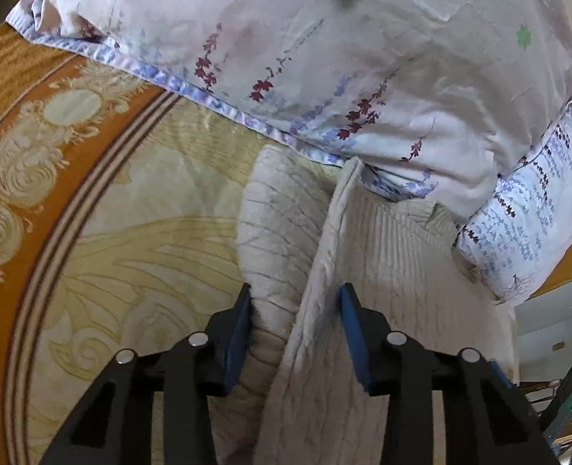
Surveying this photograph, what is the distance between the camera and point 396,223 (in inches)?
7.58

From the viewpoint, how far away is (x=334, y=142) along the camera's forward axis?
0.173m

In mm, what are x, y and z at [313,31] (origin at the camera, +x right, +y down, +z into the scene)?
(13, -104, 102)

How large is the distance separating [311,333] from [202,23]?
163 mm

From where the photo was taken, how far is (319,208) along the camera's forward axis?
0.150 metres

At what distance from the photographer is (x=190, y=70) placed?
0.423 feet

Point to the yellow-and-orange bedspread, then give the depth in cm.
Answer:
[92,228], 9.7 cm

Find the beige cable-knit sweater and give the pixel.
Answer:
[367,290]

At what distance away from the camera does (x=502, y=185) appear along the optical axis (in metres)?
0.248

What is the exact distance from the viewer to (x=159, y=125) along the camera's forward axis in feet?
0.452

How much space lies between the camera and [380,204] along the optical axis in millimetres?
195

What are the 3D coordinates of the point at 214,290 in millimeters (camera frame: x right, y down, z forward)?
(-35, 28, 120)

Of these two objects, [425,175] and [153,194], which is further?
[425,175]

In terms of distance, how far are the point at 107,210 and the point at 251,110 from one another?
0.112 m

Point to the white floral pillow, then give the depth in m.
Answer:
(342, 61), 0.118 m

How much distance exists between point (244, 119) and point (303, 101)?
0.051m

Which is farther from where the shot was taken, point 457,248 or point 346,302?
point 457,248

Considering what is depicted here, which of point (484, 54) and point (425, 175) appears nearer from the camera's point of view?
point (484, 54)

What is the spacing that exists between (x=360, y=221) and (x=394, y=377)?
11.8cm

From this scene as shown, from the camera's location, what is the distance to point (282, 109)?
5.97 inches
